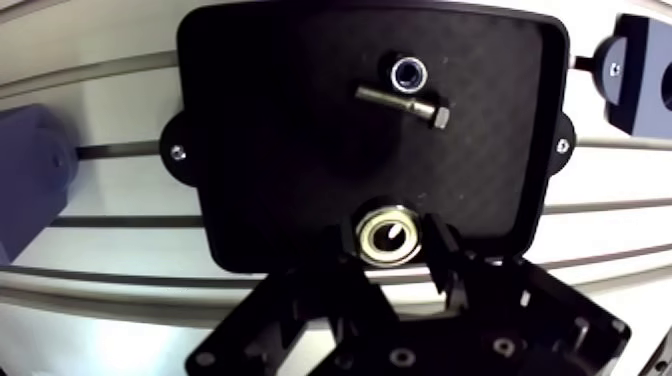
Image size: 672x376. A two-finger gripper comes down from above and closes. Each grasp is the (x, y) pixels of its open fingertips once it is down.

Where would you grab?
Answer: [[388, 128], [425, 38]]

